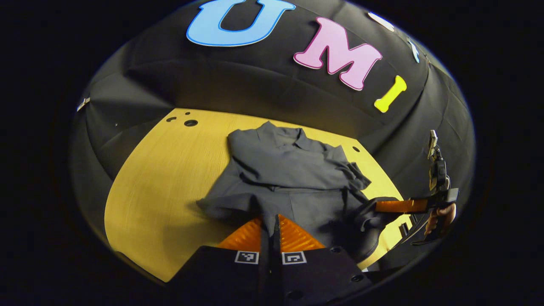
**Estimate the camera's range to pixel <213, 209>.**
20.6 cm

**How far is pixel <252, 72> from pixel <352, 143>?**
72.2 cm

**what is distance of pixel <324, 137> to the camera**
66.5 cm

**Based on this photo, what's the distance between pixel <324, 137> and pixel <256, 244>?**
67.5 cm

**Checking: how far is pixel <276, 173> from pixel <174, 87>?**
54.2 cm

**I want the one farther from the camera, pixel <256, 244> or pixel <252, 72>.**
pixel <252, 72>

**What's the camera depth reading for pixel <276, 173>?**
32.0 cm

